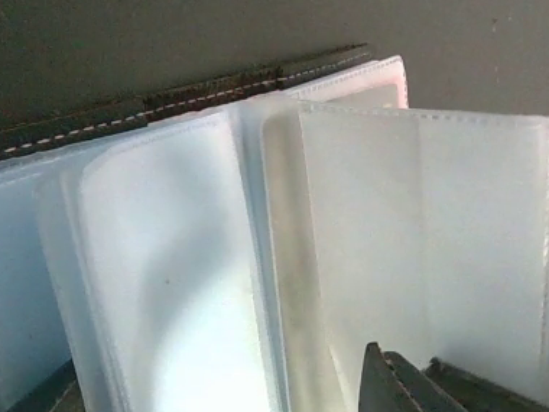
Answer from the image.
What's the depth of the pages at (189, 268) in this frame? Answer in inches. Just the number.

4.2

How far away from the viewer does the surface at (448, 388) sit? Answer in inches. Just the number.

4.7

The surface at (117, 143) or the surface at (338, 42): which one is farther away from the camera?

surface at (338, 42)

Find the distance between the pages at (189, 268) and the surface at (231, 249). Answer in inches. Just the number.

0.5

How far back is the surface at (239, 240) relative to the surface at (51, 23), as seen by the camera? Answer in inches. Just the number.

1.0

How far off is the surface at (231, 249) from whoever took this picture? Answer in inches. Just the number.

4.6

At what distance from the camera does the surface at (88, 127) appear? Answer in inches. Just the number.

3.9

